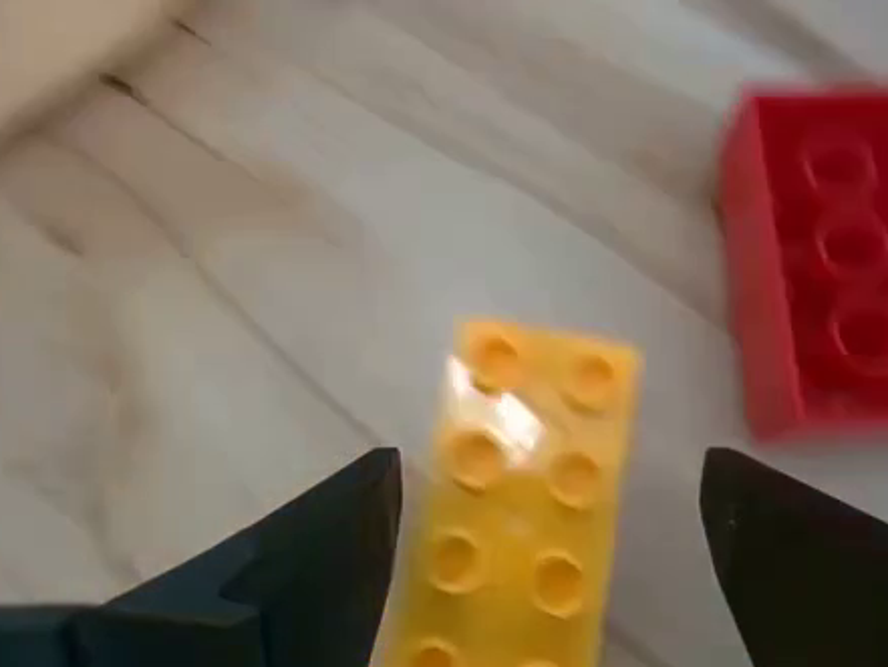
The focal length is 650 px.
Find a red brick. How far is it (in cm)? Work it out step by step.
Location: (848, 264)
Endpoints: (831, 88), (868, 432)
Size in the image = sqrt((868 - 831)^2 + (432 - 88)^2) = 346 px
Real size ≈ 6.3 cm
Distance from the camera = focal length * real size / size in the image = 650 * 6.3 / 346 = 11.8 cm
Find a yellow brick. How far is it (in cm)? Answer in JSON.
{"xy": [516, 528], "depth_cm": 10.0}
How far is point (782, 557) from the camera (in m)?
0.081
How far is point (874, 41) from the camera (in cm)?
14.8
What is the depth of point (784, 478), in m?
0.091
